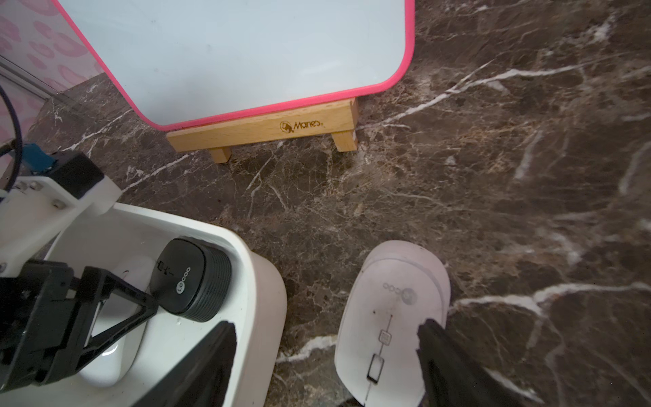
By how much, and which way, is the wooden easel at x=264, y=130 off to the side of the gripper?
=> 5cm to the left or so.
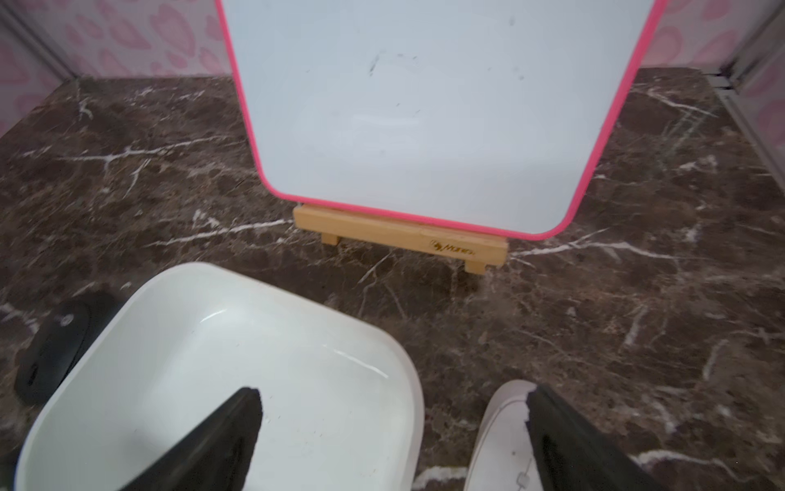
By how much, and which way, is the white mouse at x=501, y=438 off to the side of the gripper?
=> 7cm to the right or so.
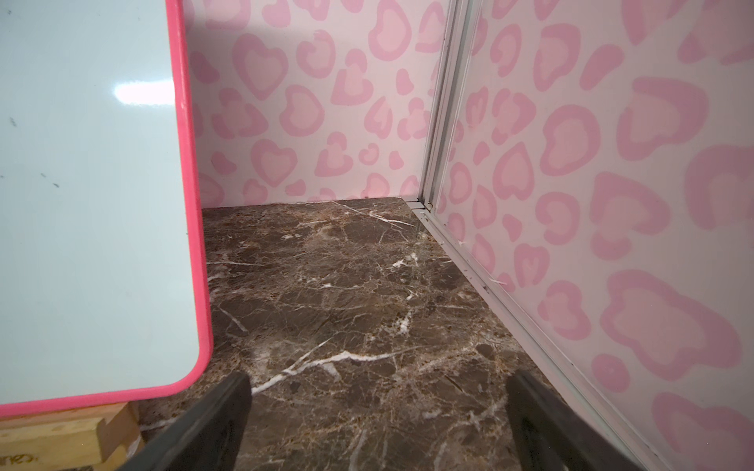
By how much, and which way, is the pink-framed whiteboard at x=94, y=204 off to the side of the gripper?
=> 14cm to the left or so.
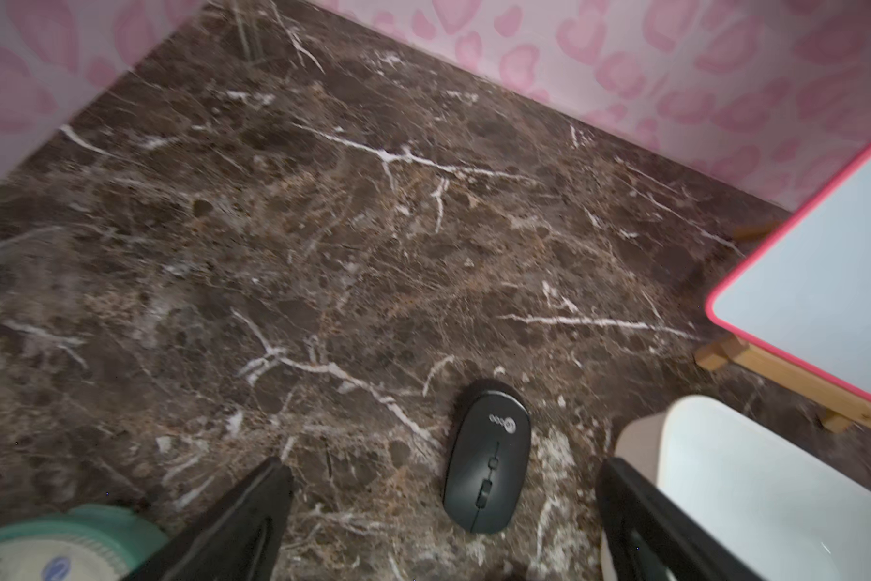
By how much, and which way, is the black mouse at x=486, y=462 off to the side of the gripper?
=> 3cm to the right or so.
